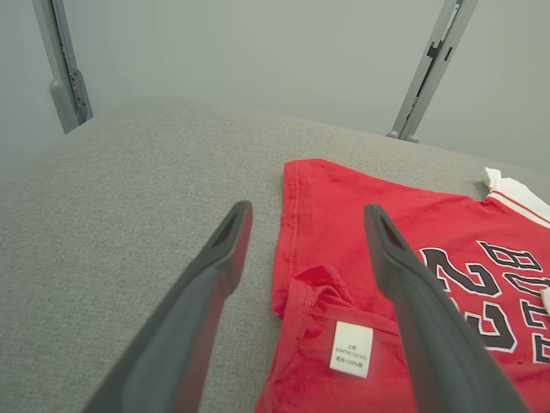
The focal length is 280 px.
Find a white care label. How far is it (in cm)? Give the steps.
Location: (354, 336)
Opposite edges: (333, 346), (370, 352)
Size in pixels = sqrt((370 - 333)**2 + (352 - 346)**2) = 37 px
True size ~ 2.5 cm
Distance = focal length * true size / size in pixels = 280 * 2.5 / 37 = 18.9 cm
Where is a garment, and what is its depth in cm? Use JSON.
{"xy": [504, 250], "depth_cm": 30.2}
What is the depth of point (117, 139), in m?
0.356
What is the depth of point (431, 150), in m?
0.508
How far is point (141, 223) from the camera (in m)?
0.254
